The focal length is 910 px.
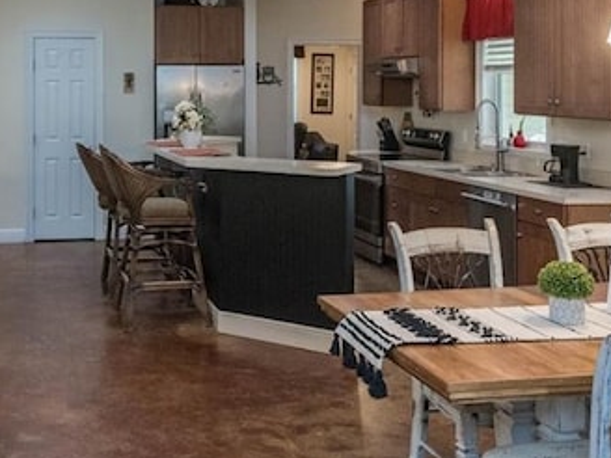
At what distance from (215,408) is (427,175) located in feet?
10.8

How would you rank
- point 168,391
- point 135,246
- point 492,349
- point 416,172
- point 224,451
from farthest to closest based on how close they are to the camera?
point 416,172 → point 135,246 → point 168,391 → point 224,451 → point 492,349

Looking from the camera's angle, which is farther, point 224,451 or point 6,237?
point 6,237

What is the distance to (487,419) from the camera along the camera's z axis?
3210 millimetres

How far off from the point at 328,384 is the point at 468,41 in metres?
3.78

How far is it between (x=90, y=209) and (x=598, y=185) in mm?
5178

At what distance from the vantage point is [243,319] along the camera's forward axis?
562cm

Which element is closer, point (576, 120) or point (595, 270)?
point (595, 270)

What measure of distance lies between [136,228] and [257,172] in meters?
0.99

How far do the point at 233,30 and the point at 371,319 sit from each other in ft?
22.5

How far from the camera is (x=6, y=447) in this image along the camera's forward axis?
3843mm

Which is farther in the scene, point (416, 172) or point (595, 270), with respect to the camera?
point (416, 172)

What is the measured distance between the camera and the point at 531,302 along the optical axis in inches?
122

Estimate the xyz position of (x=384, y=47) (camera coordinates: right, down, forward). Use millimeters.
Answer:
(721, -1657, 8301)

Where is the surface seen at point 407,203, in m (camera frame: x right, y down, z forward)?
(0.82, -0.21, 7.49)

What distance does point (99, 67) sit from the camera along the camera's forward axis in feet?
29.6

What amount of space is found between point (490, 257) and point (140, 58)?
6.37 metres

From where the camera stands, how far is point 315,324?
5.34 m

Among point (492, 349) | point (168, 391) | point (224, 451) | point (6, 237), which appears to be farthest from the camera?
point (6, 237)

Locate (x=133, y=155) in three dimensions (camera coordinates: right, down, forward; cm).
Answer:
(-176, -75, 921)

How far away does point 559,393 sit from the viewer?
2.31 meters

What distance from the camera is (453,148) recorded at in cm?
793

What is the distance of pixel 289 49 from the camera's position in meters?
10.1
